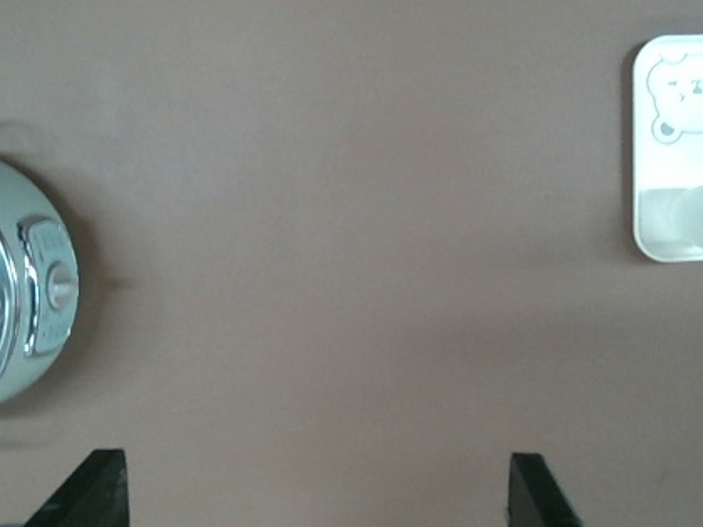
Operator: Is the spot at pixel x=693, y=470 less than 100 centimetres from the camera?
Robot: yes
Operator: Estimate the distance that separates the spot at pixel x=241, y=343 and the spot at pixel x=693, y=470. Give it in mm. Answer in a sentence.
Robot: Measured point to point, the spot at pixel x=241, y=343 and the spot at pixel x=693, y=470 are 489 millimetres apart.
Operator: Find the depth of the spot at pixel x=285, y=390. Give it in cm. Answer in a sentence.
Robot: In camera coordinates, the spot at pixel x=285, y=390 has a depth of 65.9 centimetres.
